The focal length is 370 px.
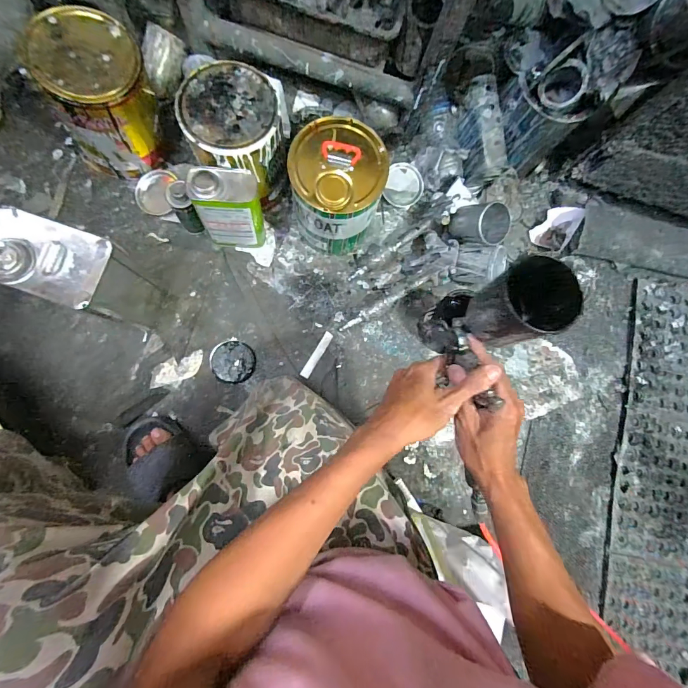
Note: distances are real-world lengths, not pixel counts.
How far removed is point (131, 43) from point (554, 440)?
107.4cm

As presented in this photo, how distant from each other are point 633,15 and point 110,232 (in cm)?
98.7

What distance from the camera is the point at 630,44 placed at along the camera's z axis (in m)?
0.613

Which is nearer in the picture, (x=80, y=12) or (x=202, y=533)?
(x=202, y=533)

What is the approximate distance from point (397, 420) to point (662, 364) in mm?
850

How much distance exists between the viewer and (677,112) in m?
0.629

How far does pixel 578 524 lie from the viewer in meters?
0.785

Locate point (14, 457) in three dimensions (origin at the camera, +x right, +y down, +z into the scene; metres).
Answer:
(-0.327, 0.112, 0.369)

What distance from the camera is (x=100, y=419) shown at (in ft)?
2.290

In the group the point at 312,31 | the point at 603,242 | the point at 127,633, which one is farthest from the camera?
the point at 603,242

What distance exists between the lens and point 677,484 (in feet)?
2.654

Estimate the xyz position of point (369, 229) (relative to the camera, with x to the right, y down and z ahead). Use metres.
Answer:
(0.057, -0.255, 0.823)

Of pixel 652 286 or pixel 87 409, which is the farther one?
pixel 652 286

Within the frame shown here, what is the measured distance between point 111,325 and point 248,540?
59.1 centimetres

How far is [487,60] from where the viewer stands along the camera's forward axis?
713mm

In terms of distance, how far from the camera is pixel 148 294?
27.68 inches

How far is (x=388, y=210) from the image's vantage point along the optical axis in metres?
0.832

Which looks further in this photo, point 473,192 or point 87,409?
point 473,192

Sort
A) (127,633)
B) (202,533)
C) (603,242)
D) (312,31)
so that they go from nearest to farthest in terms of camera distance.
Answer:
(127,633), (202,533), (312,31), (603,242)

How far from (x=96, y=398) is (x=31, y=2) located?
781 millimetres

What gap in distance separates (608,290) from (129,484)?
3.575ft

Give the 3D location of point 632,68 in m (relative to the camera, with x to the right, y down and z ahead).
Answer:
(0.474, -0.453, 0.610)

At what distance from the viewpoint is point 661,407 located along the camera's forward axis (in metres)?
0.833
